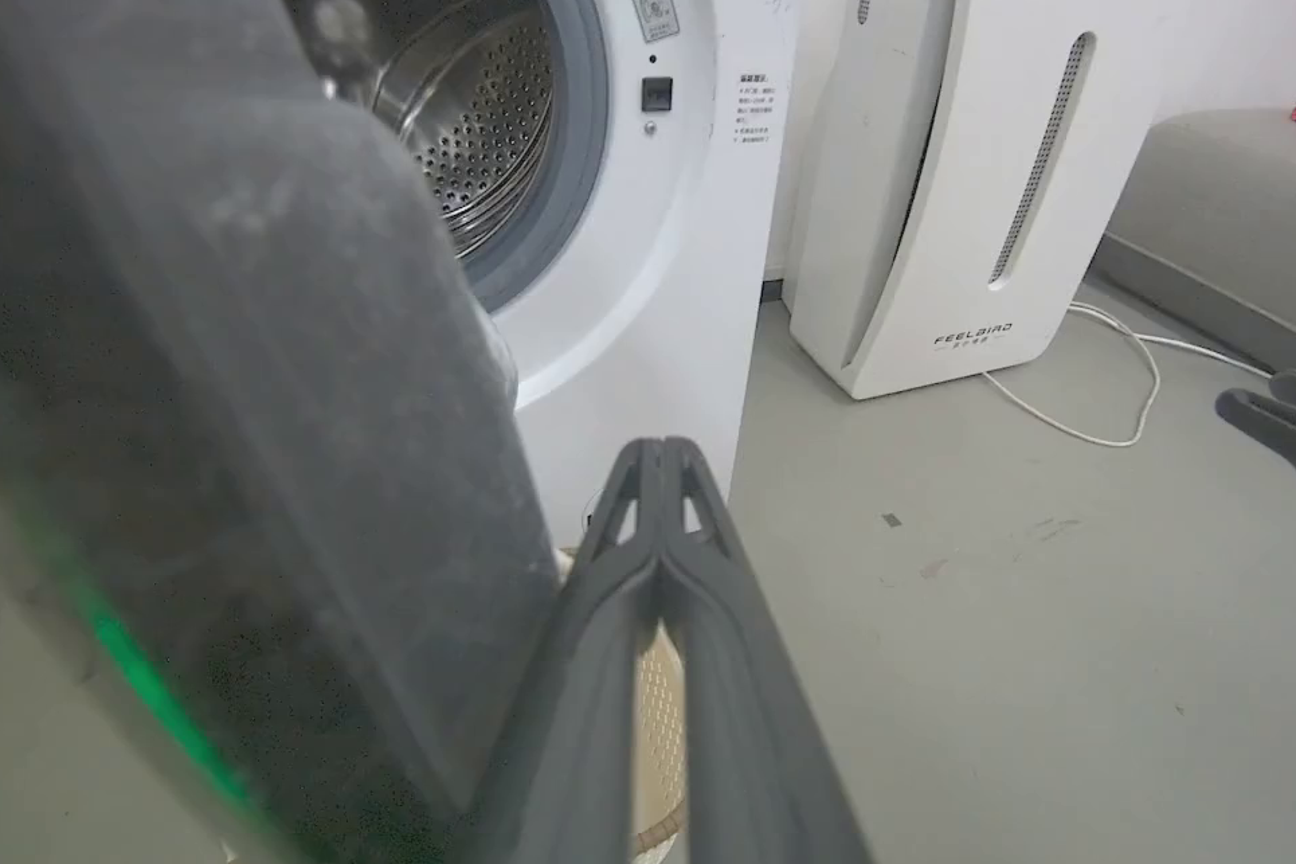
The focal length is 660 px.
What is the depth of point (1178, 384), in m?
1.062
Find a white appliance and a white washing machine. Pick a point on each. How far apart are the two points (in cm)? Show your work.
White appliance: pixel (993, 83), depth ~ 70.1 cm
White washing machine: pixel (568, 74), depth ~ 42.0 cm
Difference in the image plane ~ 44.1 cm
Depth difference = 70.1 - 42.0 = 28.1 cm
Distance = sqrt(difference in the image plane**2 + depth difference**2) = sqrt(44.1**2 + 28.1**2) = 52.3 cm
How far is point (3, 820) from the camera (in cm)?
49.1
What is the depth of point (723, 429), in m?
0.650
